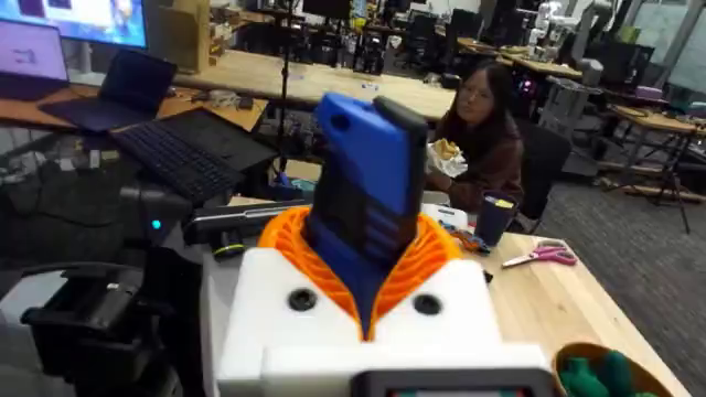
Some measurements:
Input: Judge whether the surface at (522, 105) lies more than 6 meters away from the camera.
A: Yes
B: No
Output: B
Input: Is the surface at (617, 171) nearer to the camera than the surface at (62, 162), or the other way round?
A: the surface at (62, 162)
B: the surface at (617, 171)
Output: A
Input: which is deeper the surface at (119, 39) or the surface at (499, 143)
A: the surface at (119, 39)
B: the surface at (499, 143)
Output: A
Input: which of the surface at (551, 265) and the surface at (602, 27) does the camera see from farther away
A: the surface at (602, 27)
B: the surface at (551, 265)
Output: A
